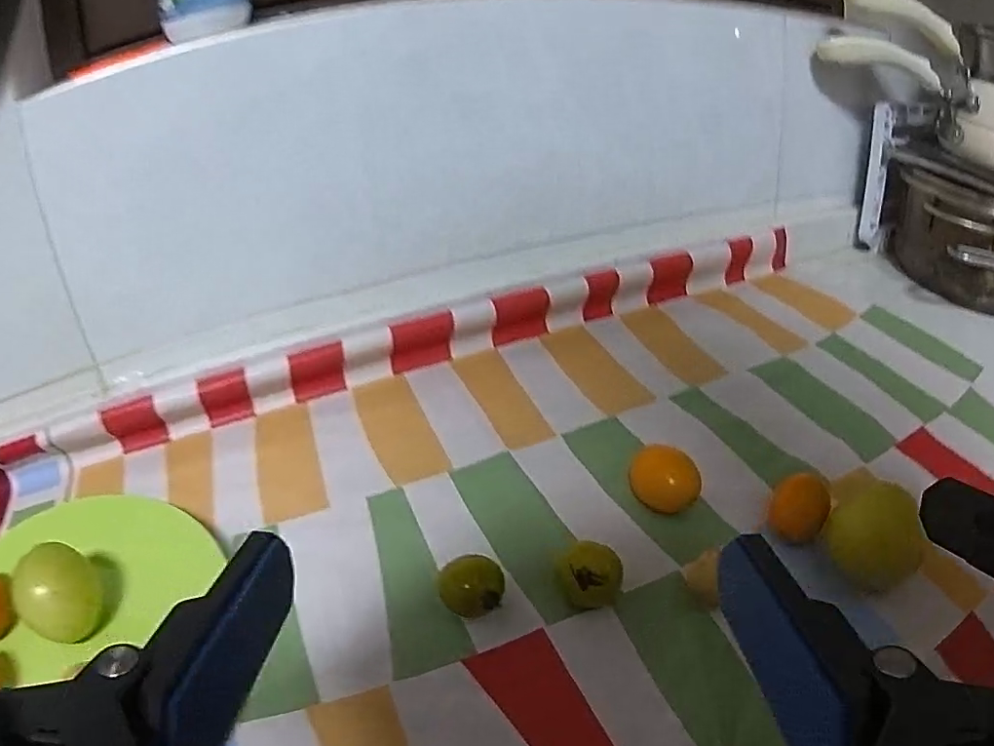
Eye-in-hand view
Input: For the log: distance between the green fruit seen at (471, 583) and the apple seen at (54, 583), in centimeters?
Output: About 19.9 cm
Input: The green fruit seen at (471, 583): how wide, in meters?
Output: About 0.028 m
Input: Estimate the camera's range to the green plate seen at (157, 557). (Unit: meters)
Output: About 0.262 m
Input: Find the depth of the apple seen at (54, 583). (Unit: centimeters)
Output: About 20.9 cm
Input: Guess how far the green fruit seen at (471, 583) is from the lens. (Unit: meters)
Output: About 0.240 m
